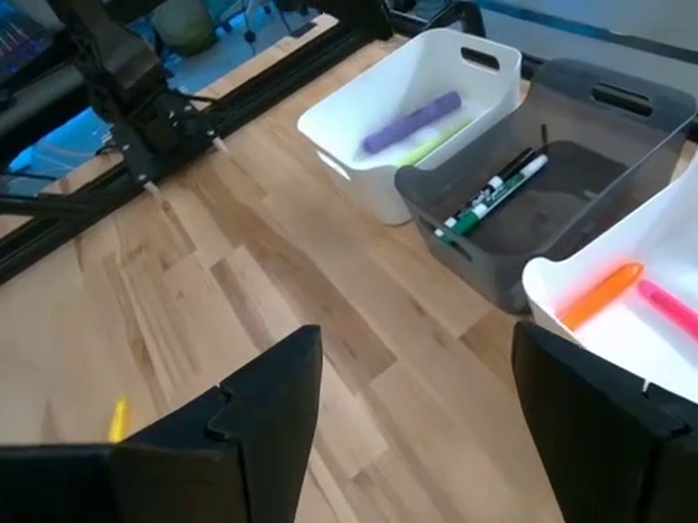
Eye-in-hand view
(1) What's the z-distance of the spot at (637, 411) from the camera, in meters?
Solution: approx. 0.062 meters
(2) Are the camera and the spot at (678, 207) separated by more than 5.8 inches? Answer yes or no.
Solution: yes
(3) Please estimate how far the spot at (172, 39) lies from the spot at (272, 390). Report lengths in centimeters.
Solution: approx. 358.2 centimeters
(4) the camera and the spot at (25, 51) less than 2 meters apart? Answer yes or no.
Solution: yes
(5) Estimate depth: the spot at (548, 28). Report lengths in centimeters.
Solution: approx. 223.8 centimeters
